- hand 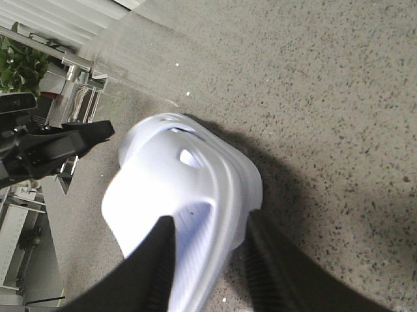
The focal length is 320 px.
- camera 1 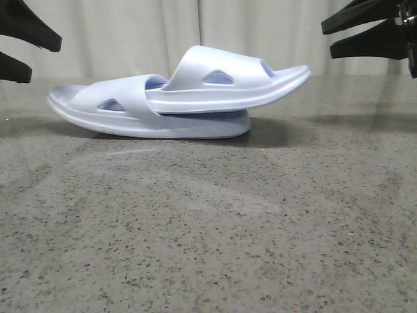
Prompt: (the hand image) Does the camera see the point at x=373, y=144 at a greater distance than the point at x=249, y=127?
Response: No

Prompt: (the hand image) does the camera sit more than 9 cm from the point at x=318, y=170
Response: Yes

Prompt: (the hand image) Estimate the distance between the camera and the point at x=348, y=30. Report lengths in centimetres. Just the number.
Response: 23.3

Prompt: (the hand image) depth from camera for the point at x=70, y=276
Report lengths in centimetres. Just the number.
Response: 60.0

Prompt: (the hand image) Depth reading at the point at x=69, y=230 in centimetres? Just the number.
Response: 70.9

